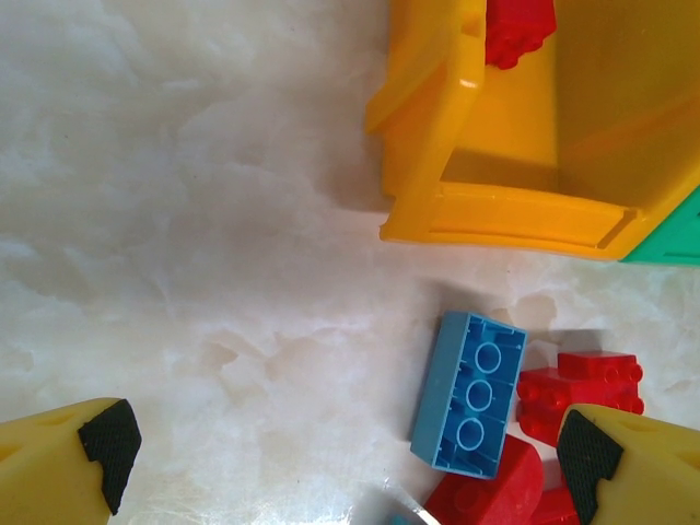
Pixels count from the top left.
Suppose you stand behind the camera facing the same way. Which shoulder, left or right, is the upside-down blue lego at column 470, row 394 farther from? Format: JSON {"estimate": "left"}
Viewing this photo on a small screen that starts at the top and scrolls down, which of the red lego at column 515, row 26 or the upside-down blue lego at column 470, row 394 comes into view last? Format: JSON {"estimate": "the upside-down blue lego"}
